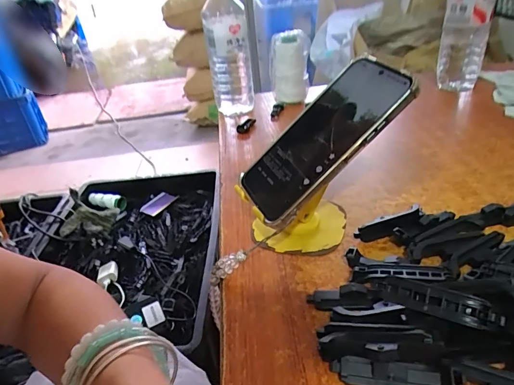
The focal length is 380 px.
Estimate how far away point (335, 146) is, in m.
0.33
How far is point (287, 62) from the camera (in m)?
0.61
